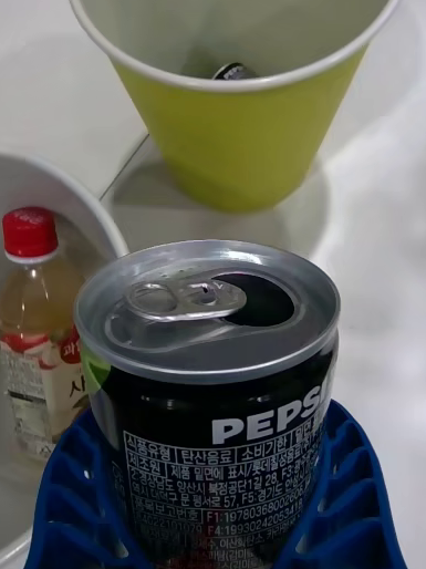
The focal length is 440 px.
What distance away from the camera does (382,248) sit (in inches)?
16.80

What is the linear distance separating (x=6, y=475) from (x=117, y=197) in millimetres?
283

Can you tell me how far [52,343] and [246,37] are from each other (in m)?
0.336

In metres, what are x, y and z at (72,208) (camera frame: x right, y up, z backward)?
(-0.077, 0.042, -0.238)

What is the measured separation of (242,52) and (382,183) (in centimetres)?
19.6

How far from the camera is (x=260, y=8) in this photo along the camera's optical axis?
0.380 m

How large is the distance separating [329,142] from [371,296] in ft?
0.560

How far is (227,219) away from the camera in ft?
1.455

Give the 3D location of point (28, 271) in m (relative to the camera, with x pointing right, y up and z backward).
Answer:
(-0.115, 0.008, -0.272)

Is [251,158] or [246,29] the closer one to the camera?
[251,158]

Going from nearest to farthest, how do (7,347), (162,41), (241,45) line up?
(7,347) → (162,41) → (241,45)

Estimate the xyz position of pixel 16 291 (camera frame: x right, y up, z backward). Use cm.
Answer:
(-12.5, -0.4, -27.7)

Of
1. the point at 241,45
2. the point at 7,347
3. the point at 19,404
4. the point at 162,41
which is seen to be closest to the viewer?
the point at 7,347

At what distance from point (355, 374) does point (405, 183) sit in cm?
20.4

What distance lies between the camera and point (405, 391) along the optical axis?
1.297 feet

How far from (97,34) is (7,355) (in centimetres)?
20.8

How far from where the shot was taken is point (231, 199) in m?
0.402

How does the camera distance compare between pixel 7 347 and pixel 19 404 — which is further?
pixel 19 404

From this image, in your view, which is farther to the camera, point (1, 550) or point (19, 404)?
point (1, 550)

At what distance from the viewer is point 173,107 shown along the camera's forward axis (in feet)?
0.814

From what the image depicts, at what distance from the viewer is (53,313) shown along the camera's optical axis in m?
0.282

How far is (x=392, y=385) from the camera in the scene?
397 mm

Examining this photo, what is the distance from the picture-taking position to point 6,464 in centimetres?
40.1
